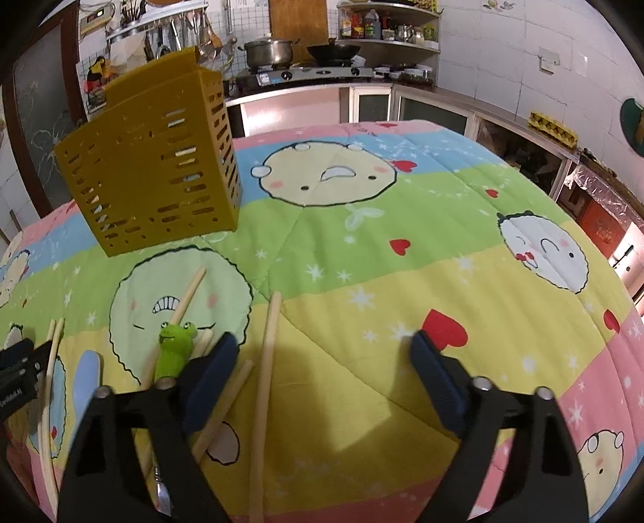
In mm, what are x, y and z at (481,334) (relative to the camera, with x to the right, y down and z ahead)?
(88, 39, 113)

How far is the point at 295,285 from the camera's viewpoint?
0.148m

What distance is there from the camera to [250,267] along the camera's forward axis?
6.36 inches

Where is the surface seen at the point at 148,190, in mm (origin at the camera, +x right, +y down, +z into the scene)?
(-136, -58, 153)

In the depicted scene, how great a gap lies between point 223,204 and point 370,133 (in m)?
0.245

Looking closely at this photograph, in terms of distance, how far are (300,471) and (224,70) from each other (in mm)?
1675

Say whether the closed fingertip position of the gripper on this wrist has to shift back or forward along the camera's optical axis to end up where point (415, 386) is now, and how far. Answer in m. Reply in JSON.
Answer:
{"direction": "back", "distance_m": 0.027}

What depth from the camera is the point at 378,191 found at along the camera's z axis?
207mm

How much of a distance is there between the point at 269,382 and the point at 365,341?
52mm

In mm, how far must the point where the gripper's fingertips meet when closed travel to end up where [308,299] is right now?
22

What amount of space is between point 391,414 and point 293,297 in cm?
8.4

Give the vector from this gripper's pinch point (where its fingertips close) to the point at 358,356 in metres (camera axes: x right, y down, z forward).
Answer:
(0.017, 0.009, -0.013)

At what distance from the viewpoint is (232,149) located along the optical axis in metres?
0.205

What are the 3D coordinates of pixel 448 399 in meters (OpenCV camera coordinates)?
(0.044, 0.047, 0.069)

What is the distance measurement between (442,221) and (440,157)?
0.452ft

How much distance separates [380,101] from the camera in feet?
3.946

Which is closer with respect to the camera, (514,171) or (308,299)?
(308,299)

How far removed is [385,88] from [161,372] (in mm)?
1571

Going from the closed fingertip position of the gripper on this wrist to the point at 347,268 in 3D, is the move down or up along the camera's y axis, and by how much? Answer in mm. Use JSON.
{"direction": "up", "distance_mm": 34}

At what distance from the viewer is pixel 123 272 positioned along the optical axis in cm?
16.1

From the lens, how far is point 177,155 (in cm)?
14.3

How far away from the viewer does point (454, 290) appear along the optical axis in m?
0.133

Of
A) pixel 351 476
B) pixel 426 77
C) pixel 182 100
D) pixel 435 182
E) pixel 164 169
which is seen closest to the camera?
pixel 351 476

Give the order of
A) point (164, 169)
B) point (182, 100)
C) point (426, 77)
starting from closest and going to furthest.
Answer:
point (182, 100)
point (164, 169)
point (426, 77)

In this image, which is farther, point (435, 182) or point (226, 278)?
point (435, 182)

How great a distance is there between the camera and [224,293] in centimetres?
14.8

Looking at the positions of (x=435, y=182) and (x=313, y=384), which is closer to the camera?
(x=313, y=384)
